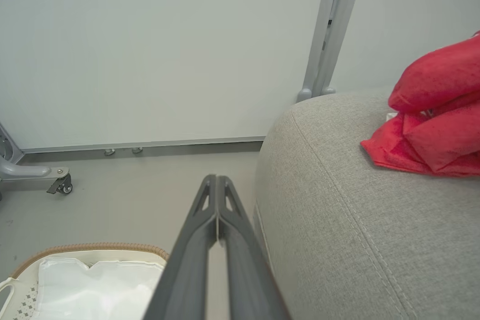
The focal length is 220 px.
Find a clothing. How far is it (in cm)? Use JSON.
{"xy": [441, 123], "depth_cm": 19.2}
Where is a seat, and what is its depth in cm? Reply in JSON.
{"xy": [350, 219], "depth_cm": 21.8}
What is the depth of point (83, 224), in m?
0.61
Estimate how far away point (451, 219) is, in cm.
17.8
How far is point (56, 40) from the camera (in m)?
0.54
